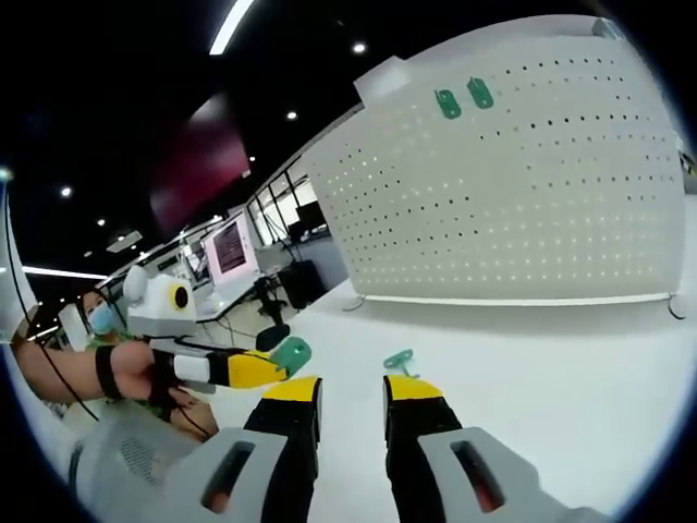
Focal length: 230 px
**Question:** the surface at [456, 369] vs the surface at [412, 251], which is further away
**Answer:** surface at [412, 251]

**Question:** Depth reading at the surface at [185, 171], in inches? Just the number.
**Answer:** 23.6

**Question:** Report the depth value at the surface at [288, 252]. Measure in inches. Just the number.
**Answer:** 116.8

